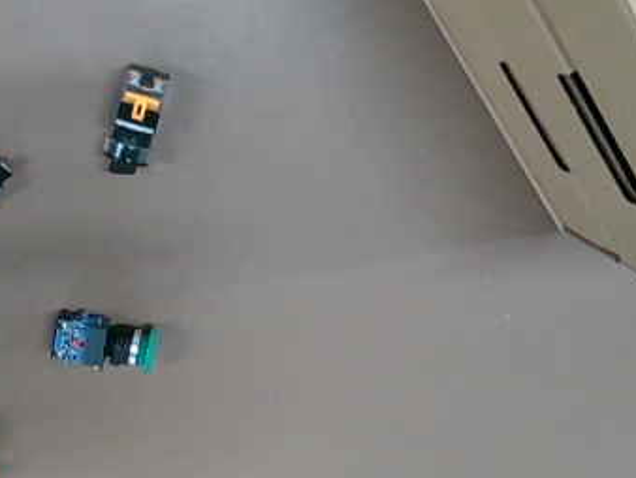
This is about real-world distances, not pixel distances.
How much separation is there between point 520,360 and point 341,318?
0.529 ft

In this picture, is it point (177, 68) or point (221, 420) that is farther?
point (221, 420)

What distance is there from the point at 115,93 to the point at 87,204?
0.283ft

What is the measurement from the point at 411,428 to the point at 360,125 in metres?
0.268

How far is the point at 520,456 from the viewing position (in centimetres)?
66.9

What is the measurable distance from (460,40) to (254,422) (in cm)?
34.3

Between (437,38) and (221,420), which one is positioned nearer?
(437,38)

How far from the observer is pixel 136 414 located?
0.594m

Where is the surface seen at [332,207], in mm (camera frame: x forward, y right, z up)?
(572, 10, 24)

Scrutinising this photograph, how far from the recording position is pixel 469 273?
0.608m

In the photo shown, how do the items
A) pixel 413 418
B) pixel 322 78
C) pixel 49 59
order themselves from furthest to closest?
1. pixel 413 418
2. pixel 322 78
3. pixel 49 59

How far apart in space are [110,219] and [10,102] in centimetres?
11.1

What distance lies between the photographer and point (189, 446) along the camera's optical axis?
61.0cm

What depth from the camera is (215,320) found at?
58.2 cm

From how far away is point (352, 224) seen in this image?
1.899ft

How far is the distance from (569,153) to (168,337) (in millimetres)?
323

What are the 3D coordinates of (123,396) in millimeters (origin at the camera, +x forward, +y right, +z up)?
(587, -161, -130)

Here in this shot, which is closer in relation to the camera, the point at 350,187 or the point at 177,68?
the point at 177,68

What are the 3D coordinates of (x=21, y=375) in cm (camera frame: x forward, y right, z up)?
(56.6, -24.1, -11.1)

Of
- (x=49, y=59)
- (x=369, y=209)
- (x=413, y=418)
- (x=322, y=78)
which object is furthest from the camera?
(x=413, y=418)

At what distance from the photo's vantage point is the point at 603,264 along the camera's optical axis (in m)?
0.627

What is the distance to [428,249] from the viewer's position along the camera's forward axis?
596 millimetres

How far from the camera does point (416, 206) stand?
583 mm
